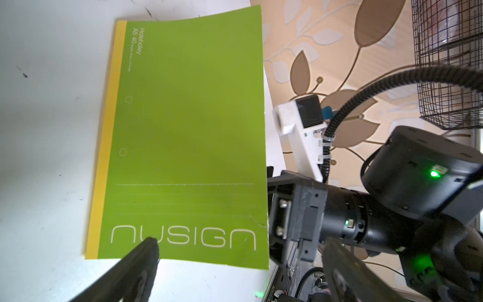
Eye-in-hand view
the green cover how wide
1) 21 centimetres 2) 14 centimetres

2

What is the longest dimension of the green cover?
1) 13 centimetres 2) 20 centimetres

2

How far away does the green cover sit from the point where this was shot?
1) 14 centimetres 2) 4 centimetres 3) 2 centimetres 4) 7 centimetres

1

